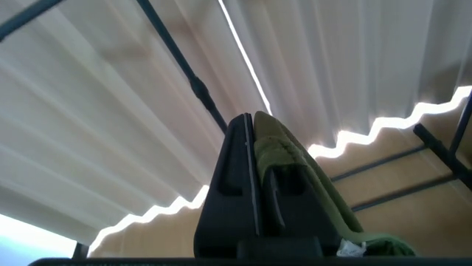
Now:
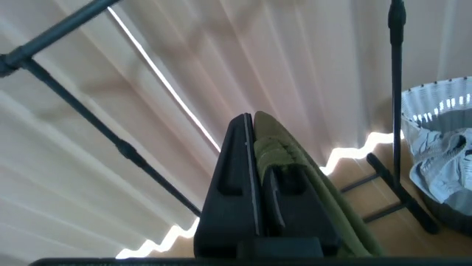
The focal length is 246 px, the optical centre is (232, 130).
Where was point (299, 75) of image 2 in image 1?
[366, 29]
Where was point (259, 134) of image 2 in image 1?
on the gripper
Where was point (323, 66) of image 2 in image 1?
[392, 21]
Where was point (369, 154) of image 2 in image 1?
[417, 125]
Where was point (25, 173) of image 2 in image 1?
[73, 120]
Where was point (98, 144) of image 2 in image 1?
[149, 93]
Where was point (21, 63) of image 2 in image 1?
out of view
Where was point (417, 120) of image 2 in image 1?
out of view
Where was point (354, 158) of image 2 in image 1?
[398, 128]
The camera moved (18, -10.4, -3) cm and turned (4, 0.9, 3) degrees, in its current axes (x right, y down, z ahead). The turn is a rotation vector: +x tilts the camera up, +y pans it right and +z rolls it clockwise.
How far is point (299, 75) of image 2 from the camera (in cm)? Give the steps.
Same point in image 1: (366, 29)
Lens distortion: small
Corrected for the turn = (366, 29) rotated by (-4, -0.9, -3) degrees = (353, 43)
Shift in x = 353 - 299 = 54 px
Pixels from centre = 353 - 232 = 121 px
Depth = (focal length * move right - pixels from centre * move ahead) / shift = (246 * 18 - 121 * (-3)) / 54 = (4428 - (-363)) / 54 = 4791 / 54 = 88.7 cm
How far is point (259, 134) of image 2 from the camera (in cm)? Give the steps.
Same point in image 1: it moves with the camera, so can't triangulate
Depth ≈ 10.3 cm
